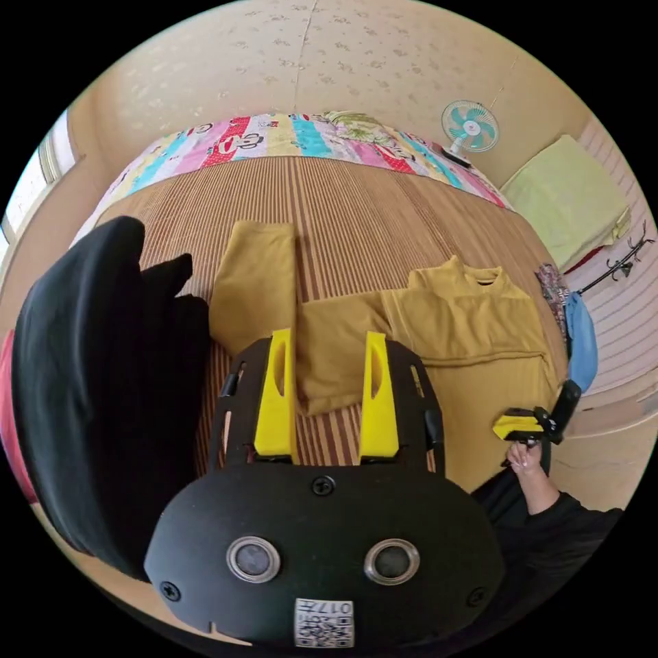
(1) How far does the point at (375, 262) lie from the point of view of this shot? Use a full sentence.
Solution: The point at (375, 262) is at a depth of 44.7cm.
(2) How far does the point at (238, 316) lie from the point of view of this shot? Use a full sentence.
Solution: The point at (238, 316) is at a depth of 33.1cm.
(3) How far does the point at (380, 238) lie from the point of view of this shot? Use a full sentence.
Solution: The point at (380, 238) is at a depth of 48.3cm.
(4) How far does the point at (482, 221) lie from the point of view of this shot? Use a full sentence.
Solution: The point at (482, 221) is at a depth of 68.9cm.
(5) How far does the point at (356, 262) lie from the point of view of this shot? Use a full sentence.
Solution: The point at (356, 262) is at a depth of 43.8cm.
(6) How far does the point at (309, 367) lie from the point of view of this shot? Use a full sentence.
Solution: The point at (309, 367) is at a depth of 32.8cm.
